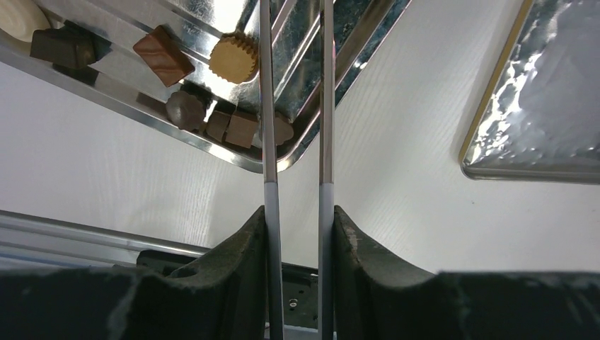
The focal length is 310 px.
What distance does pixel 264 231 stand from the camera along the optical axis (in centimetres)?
11.1

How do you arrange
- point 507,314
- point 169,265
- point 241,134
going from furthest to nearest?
point 169,265
point 241,134
point 507,314

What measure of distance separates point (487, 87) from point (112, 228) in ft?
1.222

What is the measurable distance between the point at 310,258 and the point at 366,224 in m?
0.079

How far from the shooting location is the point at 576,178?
288 mm

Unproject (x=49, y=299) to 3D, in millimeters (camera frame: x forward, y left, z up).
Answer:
(32, 27, -14)

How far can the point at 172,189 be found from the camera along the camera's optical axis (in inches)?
11.31

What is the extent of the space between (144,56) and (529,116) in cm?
29.4

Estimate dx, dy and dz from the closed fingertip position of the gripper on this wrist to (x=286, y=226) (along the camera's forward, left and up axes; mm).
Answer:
(170, 17, -39)

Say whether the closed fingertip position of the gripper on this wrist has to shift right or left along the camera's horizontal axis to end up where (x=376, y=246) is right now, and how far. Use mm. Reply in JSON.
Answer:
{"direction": "right", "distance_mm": 23}

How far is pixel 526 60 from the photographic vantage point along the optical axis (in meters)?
0.221

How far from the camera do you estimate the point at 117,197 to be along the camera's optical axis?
29.2 cm

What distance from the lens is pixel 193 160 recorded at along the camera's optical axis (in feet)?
0.882

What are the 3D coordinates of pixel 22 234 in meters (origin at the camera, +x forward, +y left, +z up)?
(0.314, 0.294, -0.066)

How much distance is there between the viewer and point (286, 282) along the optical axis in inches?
14.44

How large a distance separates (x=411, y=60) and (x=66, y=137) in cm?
28.3

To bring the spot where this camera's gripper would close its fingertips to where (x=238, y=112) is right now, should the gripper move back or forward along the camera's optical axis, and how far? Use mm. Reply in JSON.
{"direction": "forward", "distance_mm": 83}

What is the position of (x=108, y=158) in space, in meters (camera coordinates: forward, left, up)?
(0.266, 0.172, 0.011)

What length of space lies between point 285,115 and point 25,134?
8.50 inches

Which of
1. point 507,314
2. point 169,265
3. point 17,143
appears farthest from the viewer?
point 169,265

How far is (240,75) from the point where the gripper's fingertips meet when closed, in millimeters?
110

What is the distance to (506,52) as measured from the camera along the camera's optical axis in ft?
0.716

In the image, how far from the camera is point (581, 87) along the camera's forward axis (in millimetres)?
234

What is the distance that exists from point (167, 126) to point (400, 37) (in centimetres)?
18.4

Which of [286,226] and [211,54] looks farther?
[286,226]

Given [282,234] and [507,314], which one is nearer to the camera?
[507,314]

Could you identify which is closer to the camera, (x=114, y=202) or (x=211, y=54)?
(x=211, y=54)
